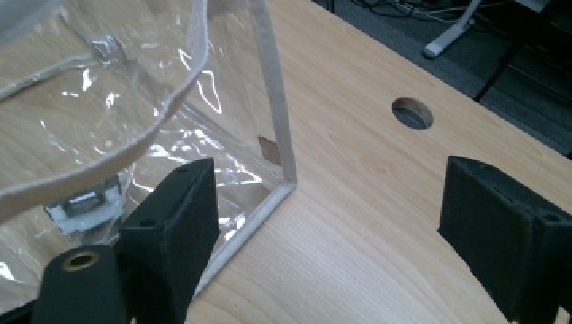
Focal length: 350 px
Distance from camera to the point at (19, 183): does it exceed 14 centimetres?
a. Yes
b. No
a
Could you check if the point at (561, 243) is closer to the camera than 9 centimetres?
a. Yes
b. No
a
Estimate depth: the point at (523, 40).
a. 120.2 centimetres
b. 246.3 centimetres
a
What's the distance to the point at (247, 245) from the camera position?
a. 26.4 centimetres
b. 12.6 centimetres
a
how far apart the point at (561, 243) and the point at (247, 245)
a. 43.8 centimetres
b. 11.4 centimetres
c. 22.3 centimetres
c
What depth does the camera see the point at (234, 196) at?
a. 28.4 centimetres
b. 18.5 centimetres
a
